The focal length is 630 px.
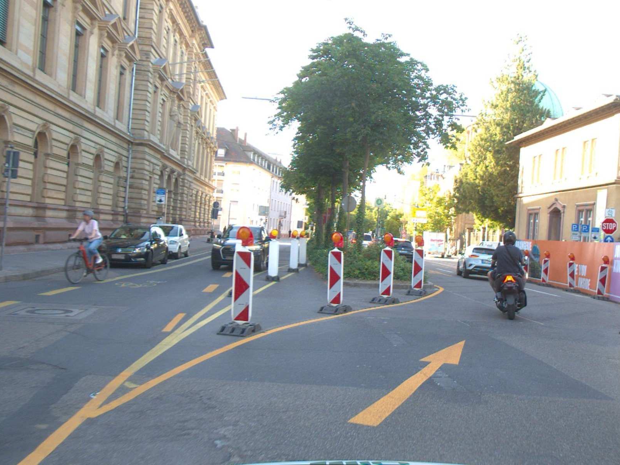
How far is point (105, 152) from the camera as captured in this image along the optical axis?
3121cm

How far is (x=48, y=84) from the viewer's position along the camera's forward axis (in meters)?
23.4

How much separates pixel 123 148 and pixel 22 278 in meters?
19.3

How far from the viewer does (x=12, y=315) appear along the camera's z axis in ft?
32.6

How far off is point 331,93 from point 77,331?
1236 cm

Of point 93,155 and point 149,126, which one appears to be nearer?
point 93,155

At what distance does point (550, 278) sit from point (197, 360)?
24584 millimetres

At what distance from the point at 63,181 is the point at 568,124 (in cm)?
3458

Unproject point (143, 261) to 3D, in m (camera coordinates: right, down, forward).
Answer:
(-5.72, 0.95, 21.66)

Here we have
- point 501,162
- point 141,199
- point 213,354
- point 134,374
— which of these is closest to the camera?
point 134,374

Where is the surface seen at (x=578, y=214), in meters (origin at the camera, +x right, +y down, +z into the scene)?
(18.30, -1.18, 42.12)

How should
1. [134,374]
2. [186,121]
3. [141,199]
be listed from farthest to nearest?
[186,121], [141,199], [134,374]

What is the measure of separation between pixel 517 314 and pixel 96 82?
23.6 meters

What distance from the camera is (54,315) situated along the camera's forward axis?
9.98 m

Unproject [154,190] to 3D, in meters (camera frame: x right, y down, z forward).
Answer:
(-9.52, -2.47, 38.44)

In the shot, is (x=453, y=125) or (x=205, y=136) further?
(x=205, y=136)

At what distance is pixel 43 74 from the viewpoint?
23.0m

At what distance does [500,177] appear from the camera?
5495cm

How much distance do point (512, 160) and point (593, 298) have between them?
38.9m

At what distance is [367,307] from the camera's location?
12840mm

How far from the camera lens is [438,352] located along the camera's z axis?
8.29 m

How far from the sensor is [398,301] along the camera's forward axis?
1409cm

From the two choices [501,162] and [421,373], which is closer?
[421,373]
